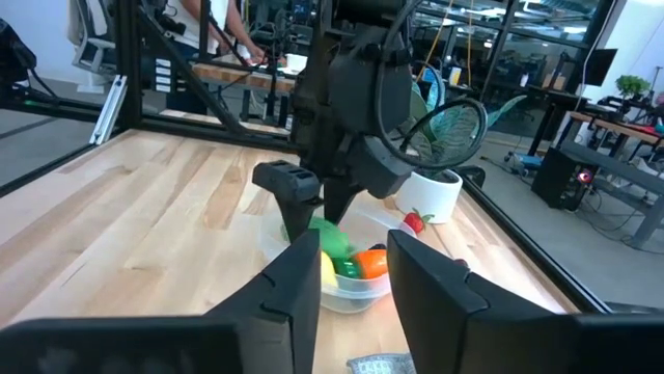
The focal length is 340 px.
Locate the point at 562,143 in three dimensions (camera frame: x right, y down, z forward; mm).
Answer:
(2271, -404, 3273)

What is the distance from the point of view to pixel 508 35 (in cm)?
405.1

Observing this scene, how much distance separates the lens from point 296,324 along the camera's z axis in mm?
60

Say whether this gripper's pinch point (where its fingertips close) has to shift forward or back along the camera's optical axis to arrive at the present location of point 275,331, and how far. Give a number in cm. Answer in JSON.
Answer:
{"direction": "back", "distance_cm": 6.2}

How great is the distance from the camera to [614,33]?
3.593 metres

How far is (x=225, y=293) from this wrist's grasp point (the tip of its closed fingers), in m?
0.273

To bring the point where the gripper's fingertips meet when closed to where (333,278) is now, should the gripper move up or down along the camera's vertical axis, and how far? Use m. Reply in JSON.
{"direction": "down", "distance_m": 0.071}

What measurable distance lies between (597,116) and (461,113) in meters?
3.546

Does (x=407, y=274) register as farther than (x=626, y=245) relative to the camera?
No

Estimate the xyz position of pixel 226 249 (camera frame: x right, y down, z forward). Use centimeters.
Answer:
(-12.3, 7.7, 40.2)

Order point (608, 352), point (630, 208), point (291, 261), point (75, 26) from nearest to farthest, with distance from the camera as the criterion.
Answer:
1. point (608, 352)
2. point (291, 261)
3. point (75, 26)
4. point (630, 208)

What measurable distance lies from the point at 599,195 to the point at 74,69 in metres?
5.193

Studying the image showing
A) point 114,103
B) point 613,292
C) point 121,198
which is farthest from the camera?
point 613,292

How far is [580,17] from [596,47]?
45.9cm

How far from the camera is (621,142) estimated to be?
3.078 meters

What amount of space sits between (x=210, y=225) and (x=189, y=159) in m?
0.224

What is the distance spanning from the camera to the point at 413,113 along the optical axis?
20.61 inches

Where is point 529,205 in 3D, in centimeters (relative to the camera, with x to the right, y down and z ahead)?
(176.1, 17.5, 296.9)

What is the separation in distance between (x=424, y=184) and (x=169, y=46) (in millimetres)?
559

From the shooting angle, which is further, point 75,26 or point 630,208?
point 630,208

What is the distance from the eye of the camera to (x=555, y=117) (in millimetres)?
3701

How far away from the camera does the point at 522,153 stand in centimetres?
394.0

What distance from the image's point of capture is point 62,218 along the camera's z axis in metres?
0.394

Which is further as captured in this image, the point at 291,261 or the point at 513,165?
the point at 513,165

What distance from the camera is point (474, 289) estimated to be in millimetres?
69

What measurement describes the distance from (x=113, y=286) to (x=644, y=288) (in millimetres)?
2803

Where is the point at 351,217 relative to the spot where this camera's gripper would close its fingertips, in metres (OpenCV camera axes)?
(0.018, 0.026, 0.364)
